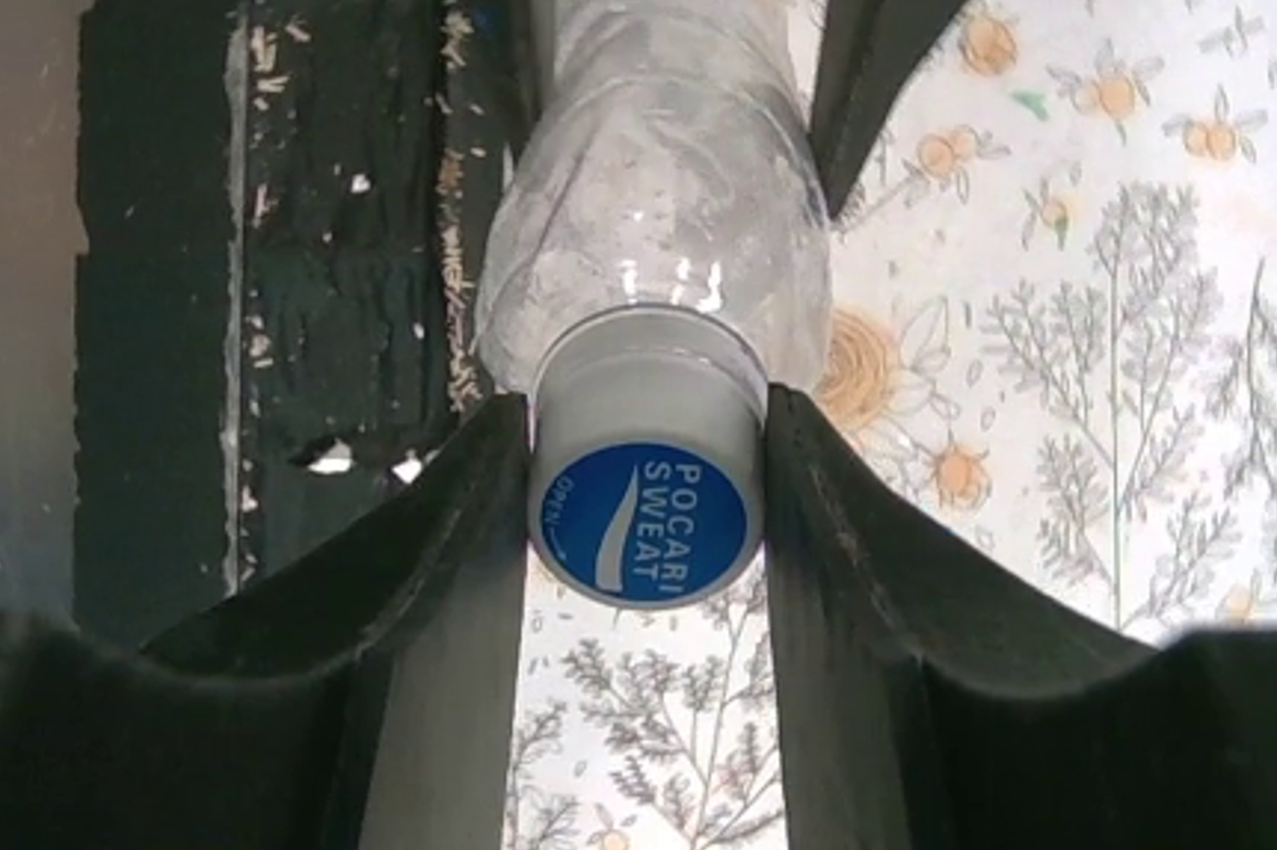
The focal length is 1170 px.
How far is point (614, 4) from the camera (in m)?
0.214
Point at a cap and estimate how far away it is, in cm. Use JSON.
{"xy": [650, 392], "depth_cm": 13.9}
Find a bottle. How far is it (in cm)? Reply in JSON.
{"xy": [656, 265], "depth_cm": 16.3}
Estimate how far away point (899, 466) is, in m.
0.379
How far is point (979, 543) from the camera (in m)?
0.378
